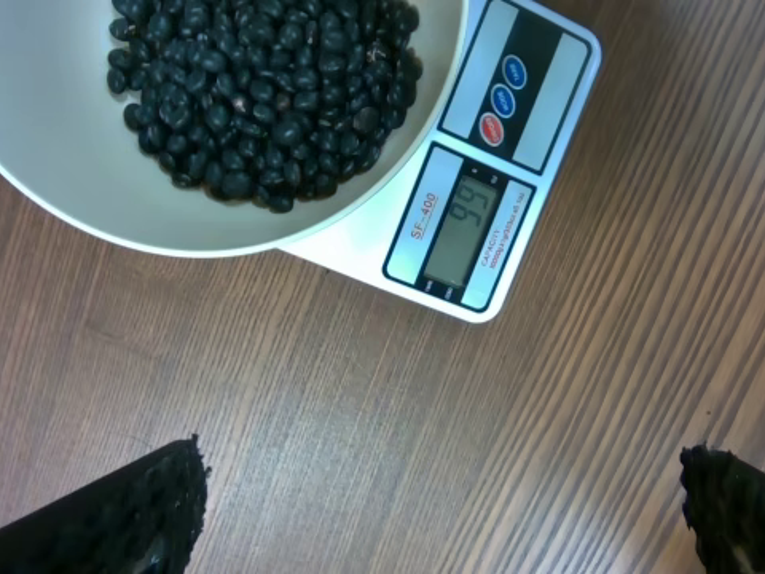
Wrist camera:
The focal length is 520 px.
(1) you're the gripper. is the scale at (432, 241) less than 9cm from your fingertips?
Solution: No
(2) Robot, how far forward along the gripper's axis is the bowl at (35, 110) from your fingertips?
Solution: 11.8cm
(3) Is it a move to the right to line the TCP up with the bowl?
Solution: No
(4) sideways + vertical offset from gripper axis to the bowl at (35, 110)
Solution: Left: 14.8cm, up: 4.9cm
